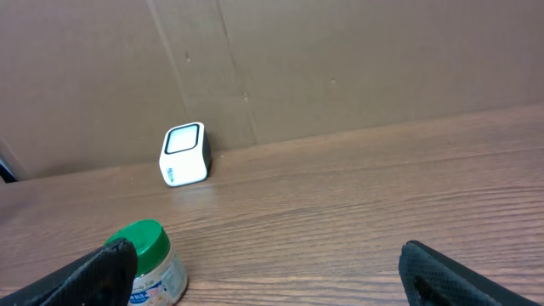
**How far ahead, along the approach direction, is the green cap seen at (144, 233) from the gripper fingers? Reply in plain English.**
The along-axis distance from the fingertips to the green cap seen at (144, 233) works out to 158 mm.

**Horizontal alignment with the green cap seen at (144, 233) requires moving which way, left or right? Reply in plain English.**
From the hand's current position, the green cap seen at (144, 233) is to the left.

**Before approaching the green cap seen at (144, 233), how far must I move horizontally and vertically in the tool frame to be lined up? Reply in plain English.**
The alignment correction needed for the green cap seen at (144, 233) in the end effector's frame is 134 mm left and 130 mm down.

